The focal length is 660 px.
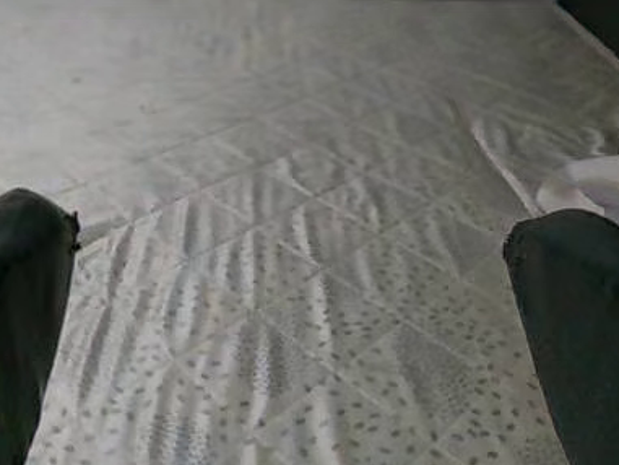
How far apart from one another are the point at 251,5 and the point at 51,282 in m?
1.287

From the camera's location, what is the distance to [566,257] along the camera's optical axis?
9.1cm

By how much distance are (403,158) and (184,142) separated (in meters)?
0.290

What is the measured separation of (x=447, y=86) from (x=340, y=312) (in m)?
0.548

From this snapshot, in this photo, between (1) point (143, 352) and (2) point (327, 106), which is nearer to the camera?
(1) point (143, 352)

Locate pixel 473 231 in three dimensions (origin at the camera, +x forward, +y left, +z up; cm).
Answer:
(77.9, -18.4, 0.2)

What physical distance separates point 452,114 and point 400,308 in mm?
427

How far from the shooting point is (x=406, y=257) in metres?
0.729

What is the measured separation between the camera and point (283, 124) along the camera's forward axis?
93.1cm

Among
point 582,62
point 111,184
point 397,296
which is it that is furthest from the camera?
point 582,62

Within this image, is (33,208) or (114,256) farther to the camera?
(114,256)

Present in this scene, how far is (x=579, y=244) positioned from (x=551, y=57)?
3.894 feet

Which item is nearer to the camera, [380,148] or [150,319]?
[150,319]

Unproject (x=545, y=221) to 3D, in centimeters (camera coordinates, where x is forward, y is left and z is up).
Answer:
(10.1, -3.4, 0.2)

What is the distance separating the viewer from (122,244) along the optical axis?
0.698 m

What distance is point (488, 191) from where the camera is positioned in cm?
84.6

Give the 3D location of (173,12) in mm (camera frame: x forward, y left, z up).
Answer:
(1231, 261, 421)

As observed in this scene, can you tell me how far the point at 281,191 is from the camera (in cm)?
80.1

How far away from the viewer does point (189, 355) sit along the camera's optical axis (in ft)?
1.937

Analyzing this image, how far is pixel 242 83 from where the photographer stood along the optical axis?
3.337ft

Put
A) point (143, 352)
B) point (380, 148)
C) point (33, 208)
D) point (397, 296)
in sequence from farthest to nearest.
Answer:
point (380, 148), point (397, 296), point (143, 352), point (33, 208)

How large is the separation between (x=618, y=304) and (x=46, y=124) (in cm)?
90.7

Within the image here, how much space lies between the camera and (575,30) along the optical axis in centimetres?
127.5
